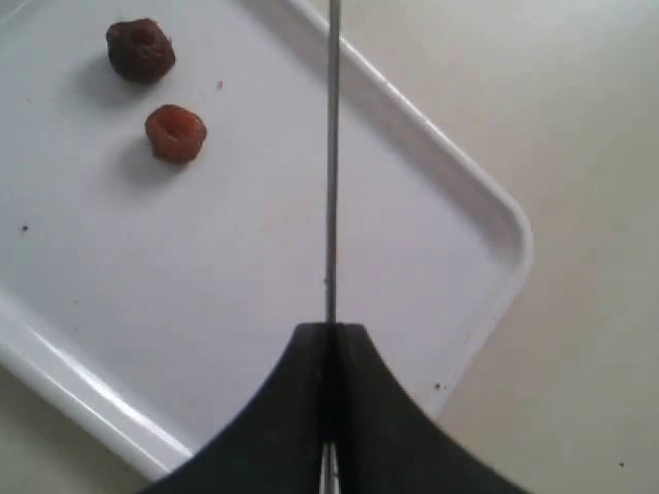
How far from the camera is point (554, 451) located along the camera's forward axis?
0.840 feet

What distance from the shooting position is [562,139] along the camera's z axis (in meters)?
0.28

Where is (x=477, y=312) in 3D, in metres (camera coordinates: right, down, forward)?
(0.071, 0.031, 0.251)

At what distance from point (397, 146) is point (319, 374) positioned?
6.83 inches

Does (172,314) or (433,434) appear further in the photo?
(172,314)

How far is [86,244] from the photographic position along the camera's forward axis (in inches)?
8.15

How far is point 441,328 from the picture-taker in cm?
24.5

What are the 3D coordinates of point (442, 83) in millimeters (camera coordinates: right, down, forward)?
(58, -83, 259)

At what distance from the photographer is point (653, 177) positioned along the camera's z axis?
288 millimetres

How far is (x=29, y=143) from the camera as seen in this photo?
8.06 inches

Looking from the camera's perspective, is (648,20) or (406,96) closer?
(406,96)

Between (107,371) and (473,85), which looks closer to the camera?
(107,371)

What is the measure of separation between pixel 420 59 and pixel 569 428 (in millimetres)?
197

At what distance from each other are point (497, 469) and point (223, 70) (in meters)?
0.22

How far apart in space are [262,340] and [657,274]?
0.22 m

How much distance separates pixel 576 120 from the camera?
27.8 centimetres

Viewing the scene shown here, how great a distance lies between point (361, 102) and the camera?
243 millimetres

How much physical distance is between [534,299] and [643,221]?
3.27 inches

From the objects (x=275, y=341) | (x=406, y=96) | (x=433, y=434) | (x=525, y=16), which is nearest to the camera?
(x=433, y=434)

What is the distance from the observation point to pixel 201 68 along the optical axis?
22.5 cm

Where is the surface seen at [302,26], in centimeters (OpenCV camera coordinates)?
(-1.2, -10.3, 23.7)

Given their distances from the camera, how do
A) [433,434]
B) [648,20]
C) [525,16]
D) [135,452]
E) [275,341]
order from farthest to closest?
[648,20] > [525,16] > [275,341] > [135,452] > [433,434]

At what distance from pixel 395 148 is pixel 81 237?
144 millimetres
